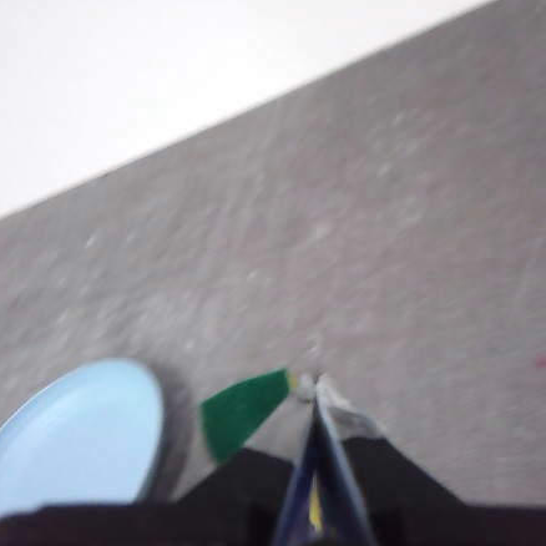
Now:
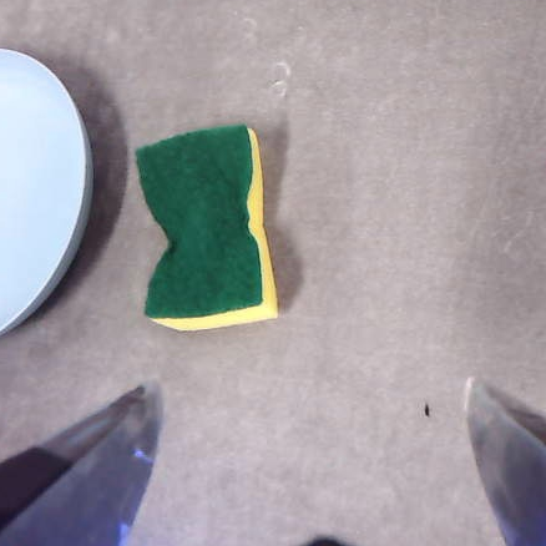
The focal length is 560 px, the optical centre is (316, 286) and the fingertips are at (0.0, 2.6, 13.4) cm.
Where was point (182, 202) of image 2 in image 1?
[234, 432]
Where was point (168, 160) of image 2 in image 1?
[224, 404]
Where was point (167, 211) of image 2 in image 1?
[223, 441]
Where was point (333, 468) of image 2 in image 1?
out of view
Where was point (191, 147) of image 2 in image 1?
[242, 392]
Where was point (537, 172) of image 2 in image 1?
[527, 370]
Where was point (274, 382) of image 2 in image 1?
out of view
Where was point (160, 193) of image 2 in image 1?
[217, 430]
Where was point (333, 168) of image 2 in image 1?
[359, 398]
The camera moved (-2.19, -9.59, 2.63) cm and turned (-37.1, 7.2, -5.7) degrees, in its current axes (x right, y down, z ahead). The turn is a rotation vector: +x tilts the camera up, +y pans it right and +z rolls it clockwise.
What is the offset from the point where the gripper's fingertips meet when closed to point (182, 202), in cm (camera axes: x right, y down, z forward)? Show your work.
Match in image 1: (234, 432)
Lens distortion: small
With the camera's turn undone = (234, 432) rotated by (37.1, -7.2, 5.7) degrees = (156, 39)
Parallax in y = 39 − 202 = -163 px
Pixels from centre = 39 − 286 = -247 px
Depth = (focal length × move down − pixels from centre × move ahead) / parallax = (560 × (-9.59) − (-247) × 2.63) / (-163) = (-5370.4 − (-649.61)) / (-163) = -4720.79 / (-163) = 29.0 cm
Right of the camera = (x − centre x) × depth / focal length = (182 − 316) × 29.0 / 560 = -6.9 cm
Down from the camera = (y − centre y) × depth / focal length = (202 − 286) × 29.0 / 560 = -4.3 cm
From the fingertips = (right, down, depth) − fingertips = (-6.9, -4.3, 29.0) − (0.0, 2.6, 13.4) = (-6.9, -6.9, 15.6) cm
Between the fingers? no
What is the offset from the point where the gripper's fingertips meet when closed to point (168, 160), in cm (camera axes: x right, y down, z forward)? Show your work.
Match in image 1: (224, 404)
Lens distortion: small
With the camera's turn undone = (224, 404) rotated by (37.1, -7.2, 5.7) degrees = (143, 4)
Parallax in y = 4 − 160 = -156 px
Pixels from centre = 4 − 286 = -282 px
Depth = (focal length × move down − pixels from centre × move ahead) / parallax = (560 × (-9.59) − (-282) × 2.63) / (-156) = (-5370.4 − (-741.66)) / (-156) = -4628.74 / (-156) = 29.7 cm
Right of the camera = (x − centre x) × depth / focal length = (168 − 316) × 29.7 / 560 = -7.8 cm
Down from the camera = (y − centre y) × depth / focal length = (160 − 286) × 29.7 / 560 = -6.7 cm
From the fingertips = (right, down, depth) − fingertips = (-7.8, -6.7, 29.7) − (0.0, 2.6, 13.4) = (-7.8, -9.3, 16.3) cm
Between the fingers? no
